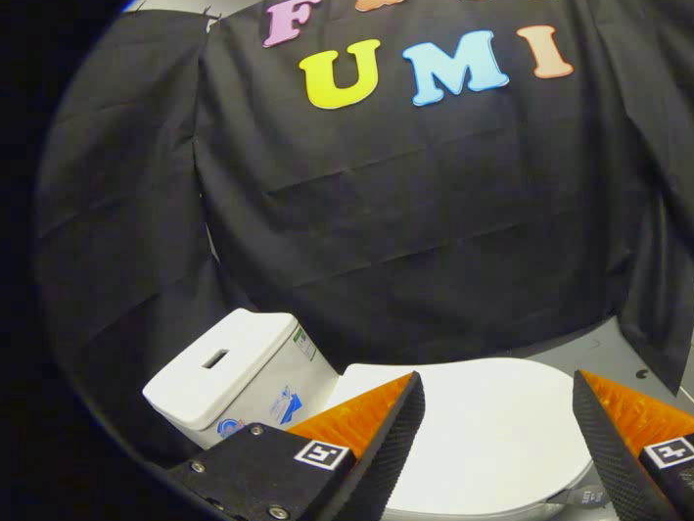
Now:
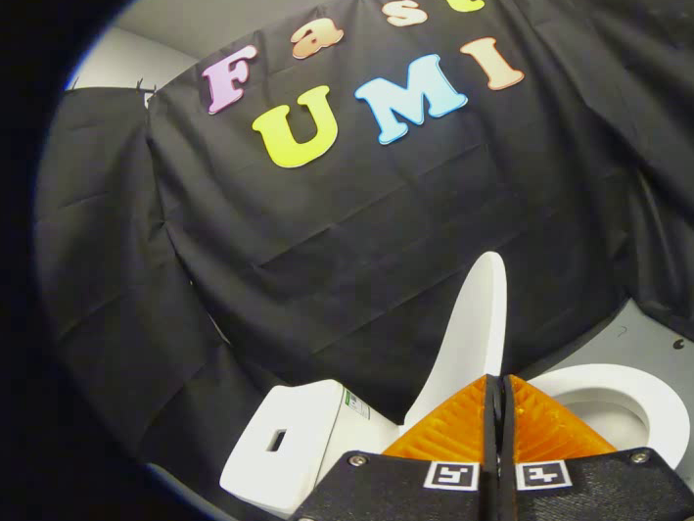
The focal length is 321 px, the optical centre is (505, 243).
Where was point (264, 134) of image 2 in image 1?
[308, 73]
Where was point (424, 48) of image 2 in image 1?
[481, 23]
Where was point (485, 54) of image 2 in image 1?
[540, 41]
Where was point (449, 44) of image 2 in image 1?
[508, 24]
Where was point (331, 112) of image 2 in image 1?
[376, 65]
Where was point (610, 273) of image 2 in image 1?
[602, 285]
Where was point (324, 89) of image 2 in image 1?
[375, 43]
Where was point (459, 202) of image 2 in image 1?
[473, 178]
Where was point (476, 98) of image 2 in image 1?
[518, 81]
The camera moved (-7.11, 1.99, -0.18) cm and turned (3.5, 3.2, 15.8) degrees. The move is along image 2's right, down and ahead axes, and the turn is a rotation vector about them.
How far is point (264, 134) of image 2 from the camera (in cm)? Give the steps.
Same point in image 1: (308, 73)
Lens distortion: too large to triangulate
Estimated depth ~ 90.2 cm
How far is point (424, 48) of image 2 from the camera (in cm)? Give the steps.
Same point in image 1: (481, 23)
Lens distortion: too large to triangulate
Estimated depth ~ 108.2 cm
